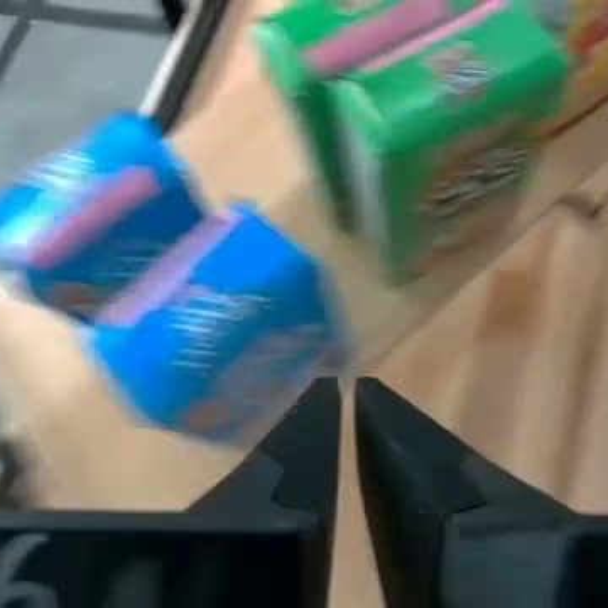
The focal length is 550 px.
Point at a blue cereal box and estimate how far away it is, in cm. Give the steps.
Pixel: (100, 210)
Edge pixels: (17, 273), (175, 157)
Span in the image = √((175 − 17)² + (273 − 157)²) = 196 px
True span ≈ 6.9 cm
Depth = focal length × true span ÷ span in the image = 550 × 6.9 ÷ 196 = 19.4 cm
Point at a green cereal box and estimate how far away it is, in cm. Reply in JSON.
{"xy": [445, 103], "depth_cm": 18.0}
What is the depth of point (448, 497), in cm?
6.1
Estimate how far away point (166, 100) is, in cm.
53.9
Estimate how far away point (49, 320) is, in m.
0.327
